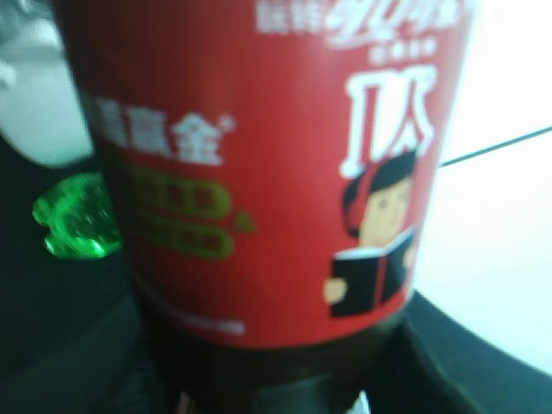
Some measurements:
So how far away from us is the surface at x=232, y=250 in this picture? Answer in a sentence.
I'd say 6.1 cm.
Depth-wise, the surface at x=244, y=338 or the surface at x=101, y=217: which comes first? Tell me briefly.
Should be the surface at x=244, y=338.
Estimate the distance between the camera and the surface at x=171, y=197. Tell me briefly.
Looks like 5.9 cm.
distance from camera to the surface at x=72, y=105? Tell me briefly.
Close to 27.8 cm.
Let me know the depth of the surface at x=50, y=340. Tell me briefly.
About 27.2 cm.
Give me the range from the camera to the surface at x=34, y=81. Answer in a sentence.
That's 26.6 cm.
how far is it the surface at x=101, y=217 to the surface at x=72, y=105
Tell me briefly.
Somewhere around 8.0 cm.
